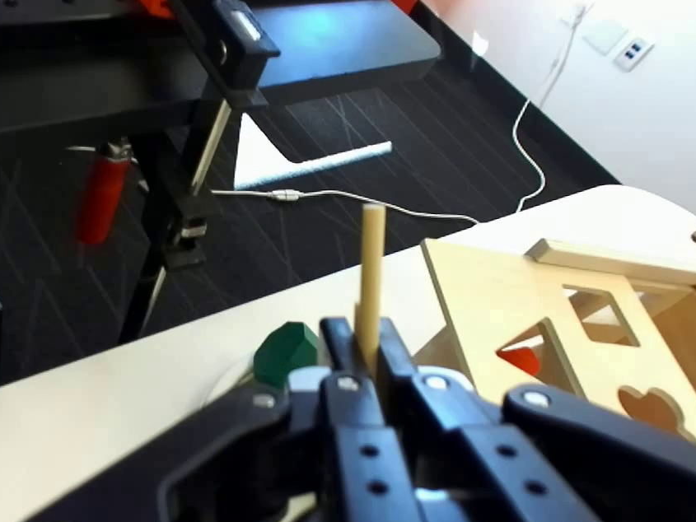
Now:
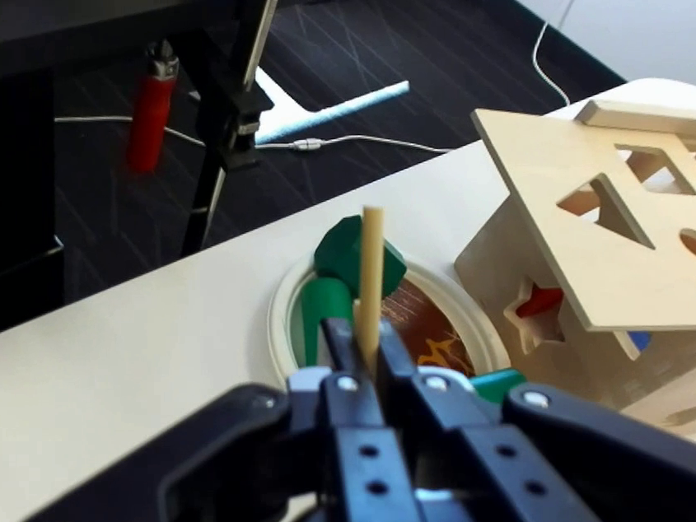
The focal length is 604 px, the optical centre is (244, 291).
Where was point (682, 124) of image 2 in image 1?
[632, 268]
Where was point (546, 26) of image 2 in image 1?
[528, 104]
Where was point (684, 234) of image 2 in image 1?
[623, 391]
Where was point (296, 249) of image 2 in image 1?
[239, 346]
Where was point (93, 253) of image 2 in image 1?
[56, 284]
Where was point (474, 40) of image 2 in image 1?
[459, 109]
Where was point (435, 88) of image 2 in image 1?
[416, 152]
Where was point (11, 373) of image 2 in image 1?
out of view
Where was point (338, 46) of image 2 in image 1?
[327, 101]
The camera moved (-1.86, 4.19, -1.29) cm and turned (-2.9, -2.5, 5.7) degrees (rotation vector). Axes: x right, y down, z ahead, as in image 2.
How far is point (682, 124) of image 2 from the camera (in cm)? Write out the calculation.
Match in image 1: (632, 268)
Lens distortion: small
Without the rotation = (632, 268) rotated by (2.9, 2.5, -5.7) degrees = (666, 195)
Parallax in y = 195 - 124 = 71 px
Pixels from centre = 195 - 291 = -96 px
Depth = (focal length * move down - pixels from centre * move ahead) / parallax = (604 * 4.19 - (-96) * (-1.29)) / 71 = (2530.76 - 123.84) / 71 = 2406.92 / 71 = 33.9 cm
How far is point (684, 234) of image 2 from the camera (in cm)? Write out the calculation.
Match in image 1: (623, 391)
Lens distortion: small
Without the rotation = (623, 391) rotated by (2.9, 2.5, -5.7) degrees = (665, 322)
Parallax in y = 322 - 234 = 88 px
Pixels from centre = 322 - 291 = 31 px
Depth = (focal length * move down - pixels from centre * move ahead) / parallax = (604 * 4.19 - 31 * (-1.29)) / 88 = (2530.76 - (-39.99)) / 88 = 2570.75 / 88 = 29.2 cm
